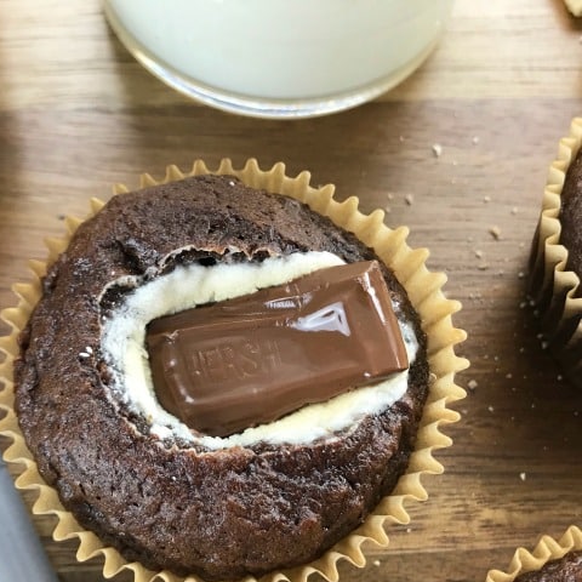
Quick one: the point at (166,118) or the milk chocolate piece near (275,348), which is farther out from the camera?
point at (166,118)
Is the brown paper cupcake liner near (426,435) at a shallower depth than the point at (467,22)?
Yes
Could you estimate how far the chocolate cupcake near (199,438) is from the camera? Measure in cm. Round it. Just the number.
20
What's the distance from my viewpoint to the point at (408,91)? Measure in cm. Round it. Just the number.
24
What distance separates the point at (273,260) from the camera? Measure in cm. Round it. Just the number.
20
